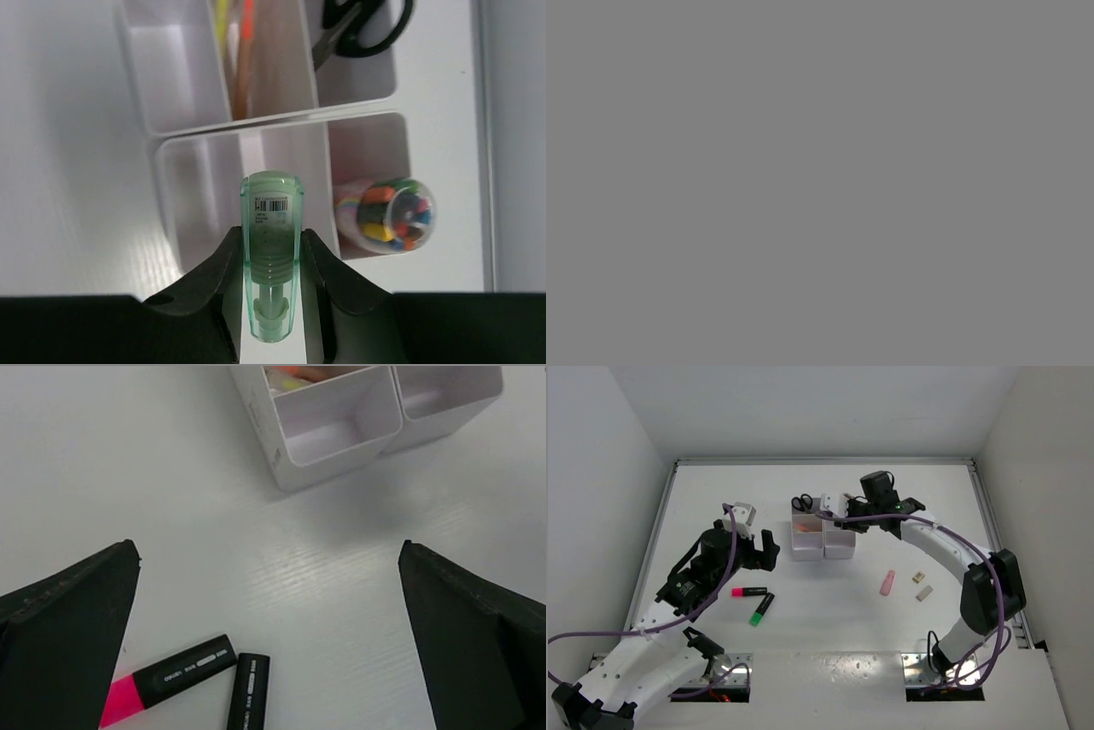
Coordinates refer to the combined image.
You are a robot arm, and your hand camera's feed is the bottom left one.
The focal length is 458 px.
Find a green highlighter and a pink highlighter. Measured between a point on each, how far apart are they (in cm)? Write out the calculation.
Green highlighter: pixel (244, 708), depth ~ 33.0 cm
Pink highlighter: pixel (169, 680), depth ~ 32.8 cm
Difference across the image ~ 5.8 cm
Depth difference = 33.0 - 32.8 = 0.2 cm
Straight-line distance = sqrt(difference across the image**2 + depth difference**2) = sqrt(5.8**2 + 0.2**2) = 5.8 cm
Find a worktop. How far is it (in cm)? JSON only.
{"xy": [85, 450], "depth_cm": 38.0}
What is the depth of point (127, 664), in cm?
33.9
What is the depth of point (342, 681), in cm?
35.6
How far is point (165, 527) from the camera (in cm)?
37.1
